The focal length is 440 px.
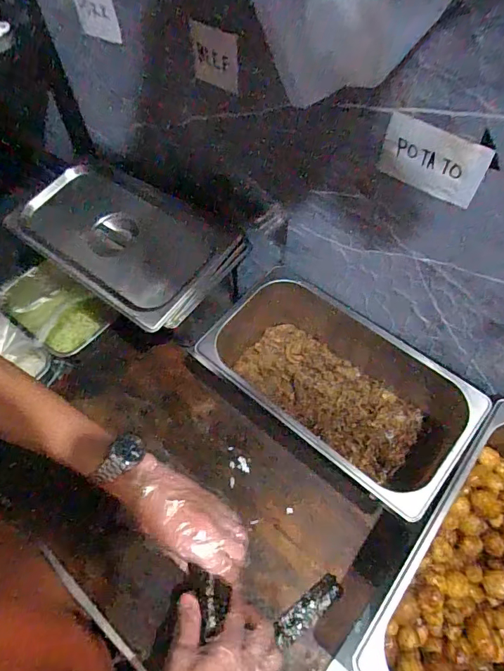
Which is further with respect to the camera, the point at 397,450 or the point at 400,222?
the point at 397,450

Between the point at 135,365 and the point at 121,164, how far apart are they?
30.1 cm

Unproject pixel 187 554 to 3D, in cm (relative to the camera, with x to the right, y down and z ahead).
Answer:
(-6.6, 22.6, 44.6)

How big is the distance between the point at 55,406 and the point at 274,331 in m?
0.33

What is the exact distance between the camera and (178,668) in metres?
0.39

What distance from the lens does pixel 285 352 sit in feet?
2.13

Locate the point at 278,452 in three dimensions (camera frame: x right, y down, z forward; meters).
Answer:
(0.036, 0.158, 0.583)

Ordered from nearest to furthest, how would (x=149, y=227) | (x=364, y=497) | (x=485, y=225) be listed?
(x=485, y=225) < (x=364, y=497) < (x=149, y=227)

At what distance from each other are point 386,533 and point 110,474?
33.4cm

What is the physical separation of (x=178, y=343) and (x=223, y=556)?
32.1cm

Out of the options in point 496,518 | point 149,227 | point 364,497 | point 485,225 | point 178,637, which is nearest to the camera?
point 485,225

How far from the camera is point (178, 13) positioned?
425 millimetres

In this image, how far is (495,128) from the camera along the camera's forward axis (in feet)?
1.04

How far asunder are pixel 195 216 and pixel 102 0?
10.09 inches

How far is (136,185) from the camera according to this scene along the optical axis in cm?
64.5

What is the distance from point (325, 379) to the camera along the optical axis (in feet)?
2.06

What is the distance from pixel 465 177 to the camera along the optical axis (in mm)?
357

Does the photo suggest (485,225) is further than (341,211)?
No

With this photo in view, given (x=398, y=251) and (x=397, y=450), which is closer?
(x=398, y=251)

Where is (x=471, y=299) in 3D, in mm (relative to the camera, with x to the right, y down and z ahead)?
(219, -36, 434)

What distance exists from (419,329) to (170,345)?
1.176ft

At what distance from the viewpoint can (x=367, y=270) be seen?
506mm

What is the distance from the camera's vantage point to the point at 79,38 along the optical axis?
0.56 metres
